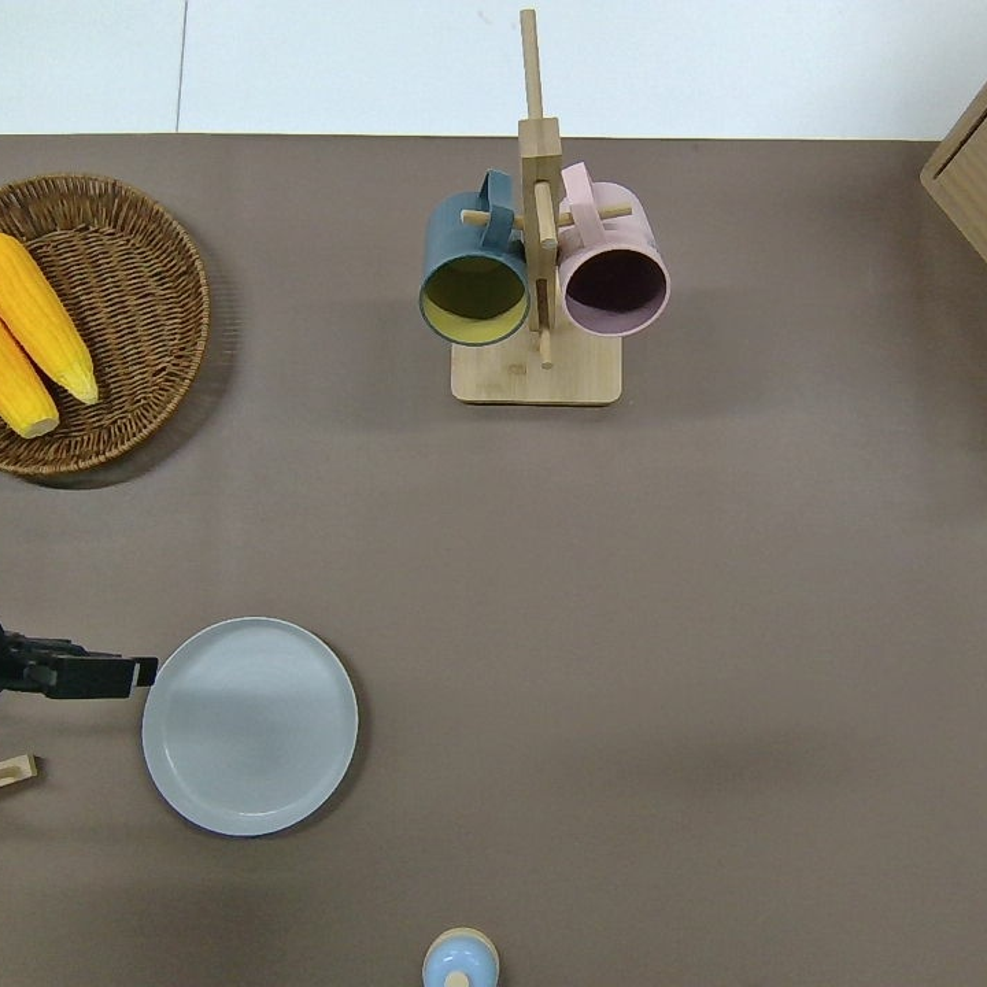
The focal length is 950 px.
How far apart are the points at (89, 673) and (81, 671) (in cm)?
0.5
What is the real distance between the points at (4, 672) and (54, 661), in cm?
3.1
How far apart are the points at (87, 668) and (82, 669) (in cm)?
0.3
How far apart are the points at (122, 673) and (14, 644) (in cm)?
6.9
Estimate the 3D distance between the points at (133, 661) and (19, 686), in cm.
7.4
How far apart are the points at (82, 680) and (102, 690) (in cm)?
1.6
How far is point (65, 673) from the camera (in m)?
0.606
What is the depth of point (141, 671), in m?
0.681
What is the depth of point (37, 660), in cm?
61.8
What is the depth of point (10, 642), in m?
0.628
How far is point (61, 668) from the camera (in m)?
0.605
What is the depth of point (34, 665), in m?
0.607
